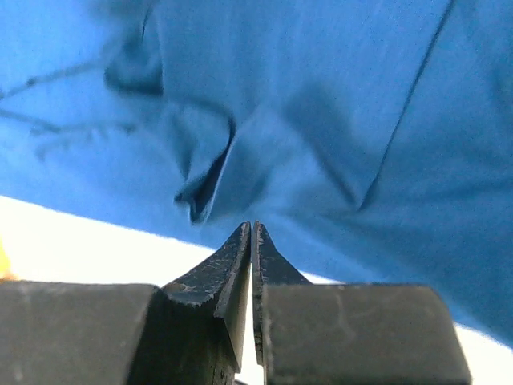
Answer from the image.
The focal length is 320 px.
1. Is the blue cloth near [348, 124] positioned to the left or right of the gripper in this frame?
right
